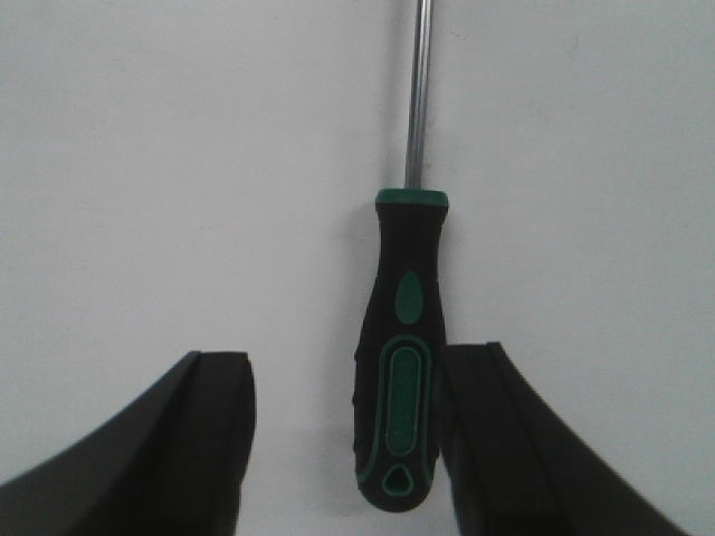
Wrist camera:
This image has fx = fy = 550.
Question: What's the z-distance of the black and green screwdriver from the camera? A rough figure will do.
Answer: 0.19 metres.

